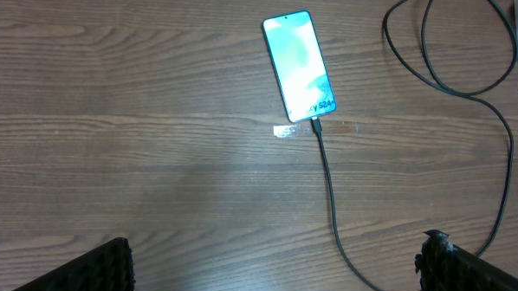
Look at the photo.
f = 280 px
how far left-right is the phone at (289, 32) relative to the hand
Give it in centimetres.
Estimate: 3.1cm right.
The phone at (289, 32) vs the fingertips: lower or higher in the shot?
In the shot, the phone at (289, 32) appears higher than the fingertips.
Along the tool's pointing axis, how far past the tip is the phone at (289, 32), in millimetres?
380mm or so.
